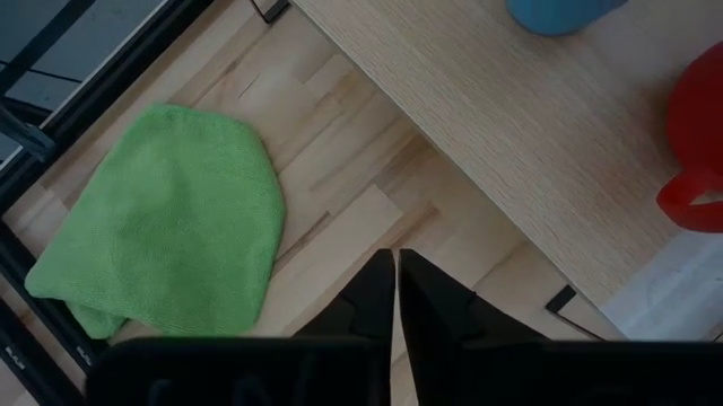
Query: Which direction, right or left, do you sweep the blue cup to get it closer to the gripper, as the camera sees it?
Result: Left
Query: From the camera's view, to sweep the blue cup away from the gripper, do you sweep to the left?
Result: No
